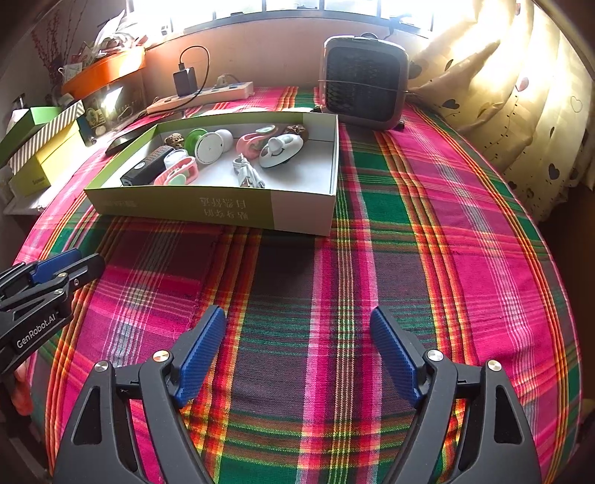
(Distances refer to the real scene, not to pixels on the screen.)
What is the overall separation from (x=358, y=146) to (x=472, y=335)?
0.735 ft

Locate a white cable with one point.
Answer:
(247,171)

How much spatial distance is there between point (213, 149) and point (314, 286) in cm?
17.4

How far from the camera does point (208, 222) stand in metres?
0.161

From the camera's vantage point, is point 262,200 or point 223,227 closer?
point 262,200

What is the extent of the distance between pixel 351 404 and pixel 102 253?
0.719ft

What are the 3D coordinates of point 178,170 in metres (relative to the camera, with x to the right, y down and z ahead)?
(-0.106, -0.072, 0.180)

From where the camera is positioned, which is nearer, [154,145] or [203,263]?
[203,263]

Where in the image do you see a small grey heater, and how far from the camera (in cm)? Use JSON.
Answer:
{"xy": [362, 86], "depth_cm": 22.8}

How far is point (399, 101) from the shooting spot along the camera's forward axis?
8.97 inches

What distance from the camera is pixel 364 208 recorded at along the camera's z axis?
0.571 ft

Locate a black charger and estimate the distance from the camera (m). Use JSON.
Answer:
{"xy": [185, 82], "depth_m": 0.362}

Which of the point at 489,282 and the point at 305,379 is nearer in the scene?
the point at 305,379

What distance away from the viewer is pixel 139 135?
29.3 cm

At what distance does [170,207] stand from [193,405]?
13.5 centimetres

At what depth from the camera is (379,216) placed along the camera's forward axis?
0.554ft

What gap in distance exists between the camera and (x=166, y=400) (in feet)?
0.158

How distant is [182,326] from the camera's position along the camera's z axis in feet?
0.382

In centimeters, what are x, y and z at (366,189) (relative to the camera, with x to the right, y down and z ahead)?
(6.1, -5.3, 18.9)

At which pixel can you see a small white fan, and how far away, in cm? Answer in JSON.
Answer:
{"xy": [281, 148], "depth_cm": 19.0}

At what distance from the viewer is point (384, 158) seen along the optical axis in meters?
0.228
